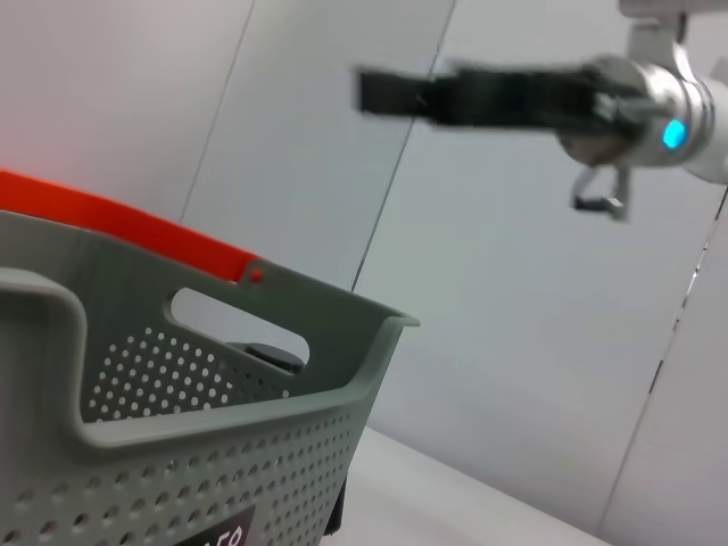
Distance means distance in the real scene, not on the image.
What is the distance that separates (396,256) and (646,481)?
391 millimetres

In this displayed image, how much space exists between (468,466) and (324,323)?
0.496 meters

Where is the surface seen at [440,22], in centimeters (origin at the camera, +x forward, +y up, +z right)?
(90.3, 32.9, 10.9)

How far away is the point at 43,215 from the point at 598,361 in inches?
24.23

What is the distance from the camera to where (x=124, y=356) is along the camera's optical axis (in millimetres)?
462

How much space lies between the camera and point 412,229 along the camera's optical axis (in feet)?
2.953

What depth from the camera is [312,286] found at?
1.405 feet

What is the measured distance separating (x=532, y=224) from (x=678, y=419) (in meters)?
0.271

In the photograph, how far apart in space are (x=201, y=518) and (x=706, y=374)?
0.684 meters

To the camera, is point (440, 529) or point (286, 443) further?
point (440, 529)

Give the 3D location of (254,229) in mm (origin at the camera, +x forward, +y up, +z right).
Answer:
(935, 64, -138)

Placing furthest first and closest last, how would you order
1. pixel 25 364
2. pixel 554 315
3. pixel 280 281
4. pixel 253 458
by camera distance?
1. pixel 554 315
2. pixel 280 281
3. pixel 253 458
4. pixel 25 364

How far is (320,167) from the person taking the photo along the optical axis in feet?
3.016

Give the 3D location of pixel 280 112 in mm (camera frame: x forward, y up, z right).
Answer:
(874, 207, -96)

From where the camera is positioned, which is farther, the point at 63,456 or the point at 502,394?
the point at 502,394

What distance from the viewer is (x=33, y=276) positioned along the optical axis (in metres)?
0.137

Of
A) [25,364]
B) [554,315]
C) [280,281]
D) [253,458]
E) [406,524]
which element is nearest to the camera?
[25,364]

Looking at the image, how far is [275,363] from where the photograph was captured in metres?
0.506

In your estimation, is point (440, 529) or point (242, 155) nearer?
point (440, 529)

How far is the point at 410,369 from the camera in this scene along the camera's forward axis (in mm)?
884

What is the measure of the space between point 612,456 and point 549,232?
0.875 feet

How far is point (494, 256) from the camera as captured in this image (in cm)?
85.9

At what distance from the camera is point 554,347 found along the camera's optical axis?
0.823m
